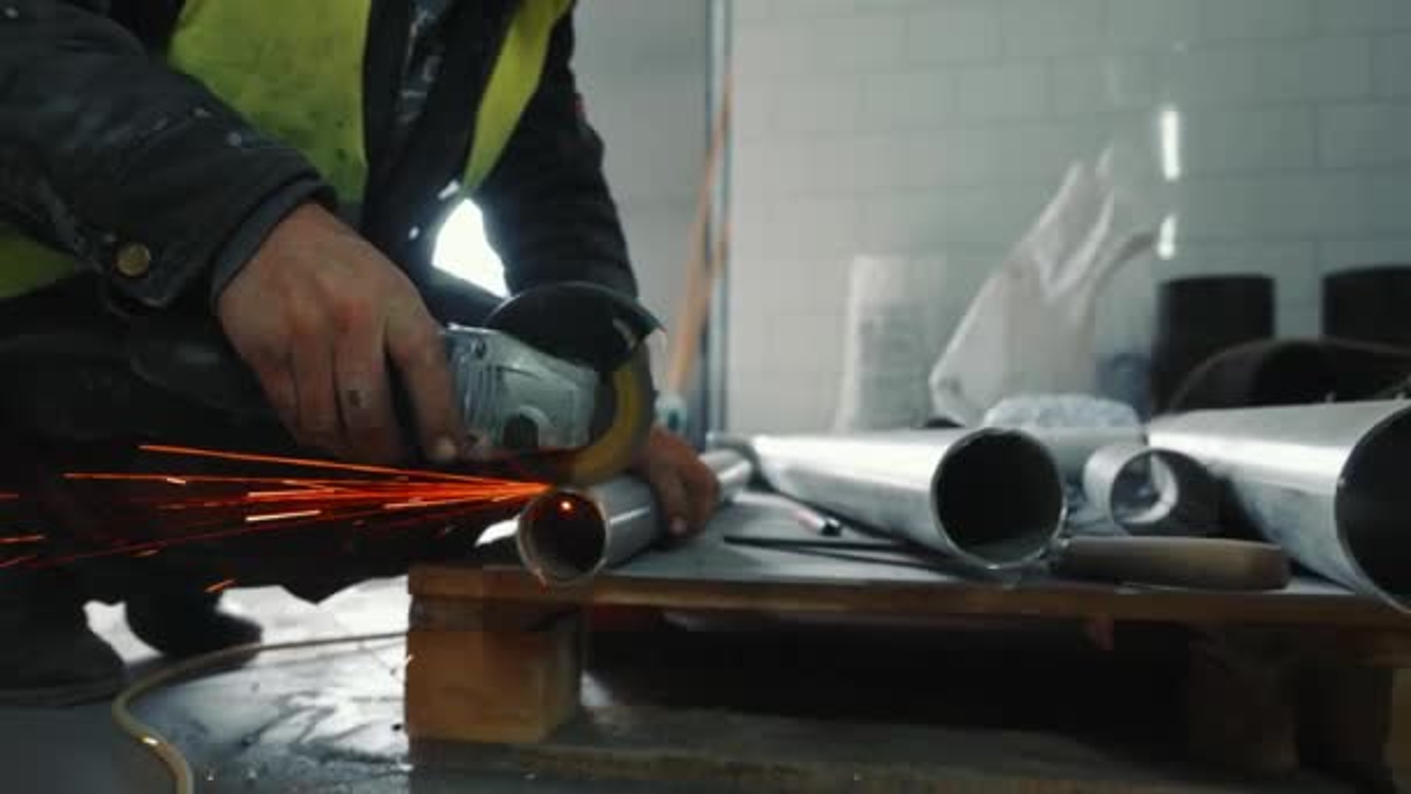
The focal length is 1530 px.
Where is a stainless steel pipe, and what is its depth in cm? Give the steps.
Location: (929, 488)
Edge pixels: (753, 456), (1064, 511)
Apparent size = sqrt((1064 - 753)^2 + (511 - 456)^2) = 316 px
Physical size ≈ 26.0 cm
Depth = focal length * physical size / apparent size = 1530 * 26.0 / 316 = 125.9 cm
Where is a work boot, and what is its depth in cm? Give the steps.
Location: (189, 623)
Edge pixels: (128, 616), (263, 634)
Apparent size = sqrt((263 - 128)^2 + (634 - 616)^2) = 136 px
Physical size ≈ 14.4 cm
Depth = focal length * physical size / apparent size = 1530 * 14.4 / 136 = 162.0 cm
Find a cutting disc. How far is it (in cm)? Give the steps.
Location: (616, 423)
Edge pixels: (585, 484), (646, 349)
Apparent size = sqrt((646 - 585)^2 + (484 - 349)^2) = 148 px
Physical size ≈ 11.8 cm
Depth = focal length * physical size / apparent size = 1530 * 11.8 / 148 = 122.0 cm
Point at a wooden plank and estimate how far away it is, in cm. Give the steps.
Location: (883, 583)
Edge pixels: (416, 569), (1405, 618)
Apparent size = sqrt((1405 - 416)^2 + (618 - 569)^2) = 990 px
Physical size ≈ 74.7 cm
Depth = focal length * physical size / apparent size = 1530 * 74.7 / 990 = 115.4 cm
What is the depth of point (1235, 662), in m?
1.133
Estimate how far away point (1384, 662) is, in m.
1.087
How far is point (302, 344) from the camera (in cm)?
104.5
